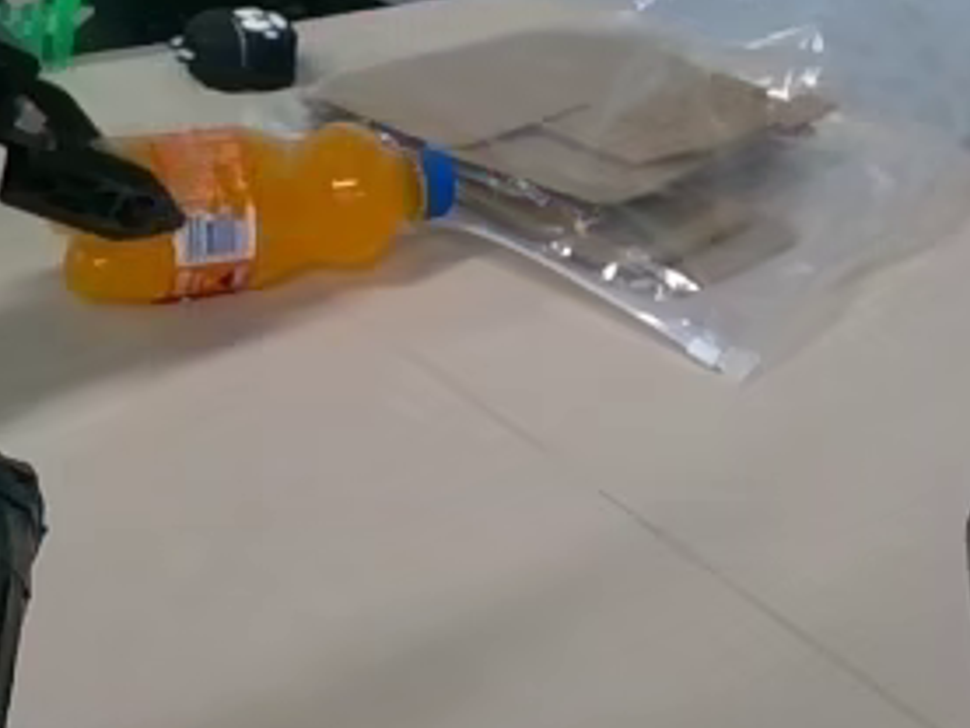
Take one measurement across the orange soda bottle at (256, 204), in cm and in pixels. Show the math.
Real size ≈ 5.6 cm
Edge pixels: (250, 130), (264, 283)
Apparent size = √((264 - 250)² + (283 - 130)²) = 154 px
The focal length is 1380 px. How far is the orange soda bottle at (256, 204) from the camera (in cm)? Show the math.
Depth = focal length × real size / apparent size = 1380 × 5.6 / 154 = 50.2 cm
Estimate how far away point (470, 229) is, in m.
0.536
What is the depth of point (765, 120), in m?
0.587
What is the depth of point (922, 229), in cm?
54.8
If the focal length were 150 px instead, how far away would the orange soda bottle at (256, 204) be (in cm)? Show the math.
Depth = focal length × real size / apparent size = 150 × 5.6 / 154 = 5.5 cm
